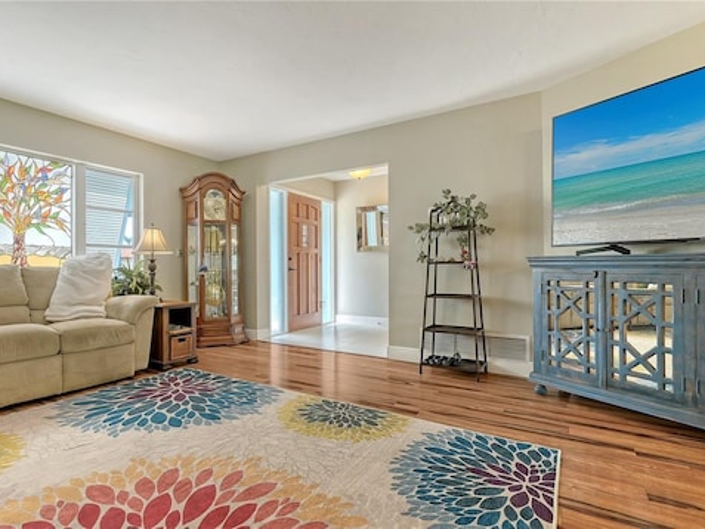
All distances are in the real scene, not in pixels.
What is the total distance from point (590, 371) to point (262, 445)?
2.20 m

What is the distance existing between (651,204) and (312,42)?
2403 mm

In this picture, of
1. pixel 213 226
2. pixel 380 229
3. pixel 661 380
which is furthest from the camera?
pixel 380 229

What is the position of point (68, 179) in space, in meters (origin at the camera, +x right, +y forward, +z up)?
(-2.87, 3.68, 0.86)

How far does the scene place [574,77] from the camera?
315 cm

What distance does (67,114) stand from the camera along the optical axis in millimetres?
3500

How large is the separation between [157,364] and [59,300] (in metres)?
1.00

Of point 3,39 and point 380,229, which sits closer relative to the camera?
point 3,39

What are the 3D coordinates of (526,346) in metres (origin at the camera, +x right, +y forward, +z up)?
(1.47, 3.45, -0.70)

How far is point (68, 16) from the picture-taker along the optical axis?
2.10 metres

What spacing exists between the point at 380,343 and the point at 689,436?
2894mm

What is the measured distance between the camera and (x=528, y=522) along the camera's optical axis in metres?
1.51

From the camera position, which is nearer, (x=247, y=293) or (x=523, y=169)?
(x=523, y=169)

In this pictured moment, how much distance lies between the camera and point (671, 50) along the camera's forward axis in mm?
2659

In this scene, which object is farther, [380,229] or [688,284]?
[380,229]

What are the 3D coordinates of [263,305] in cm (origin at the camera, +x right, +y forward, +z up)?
(-119, 503, -54)

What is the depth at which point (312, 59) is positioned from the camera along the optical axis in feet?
8.87

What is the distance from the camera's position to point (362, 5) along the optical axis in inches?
85.3

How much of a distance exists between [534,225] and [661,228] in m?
0.90

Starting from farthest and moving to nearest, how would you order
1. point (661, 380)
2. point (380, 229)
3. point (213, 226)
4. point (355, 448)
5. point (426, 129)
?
point (380, 229)
point (213, 226)
point (426, 129)
point (661, 380)
point (355, 448)

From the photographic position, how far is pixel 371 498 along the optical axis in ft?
5.27

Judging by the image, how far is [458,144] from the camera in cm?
372

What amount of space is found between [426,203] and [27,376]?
356cm
